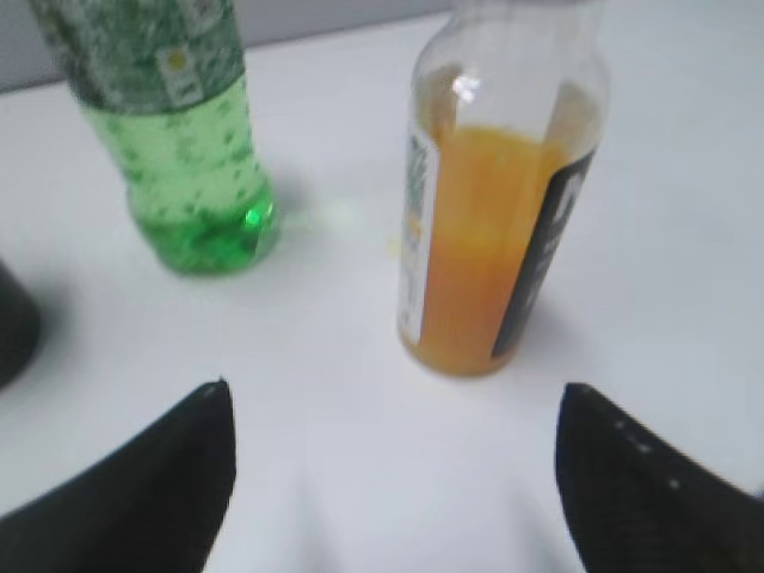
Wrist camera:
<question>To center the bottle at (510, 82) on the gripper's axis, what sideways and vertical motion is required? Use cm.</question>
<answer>2.7 cm right / 6.5 cm up</answer>
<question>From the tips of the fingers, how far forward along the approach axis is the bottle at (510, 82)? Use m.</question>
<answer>0.045 m</answer>
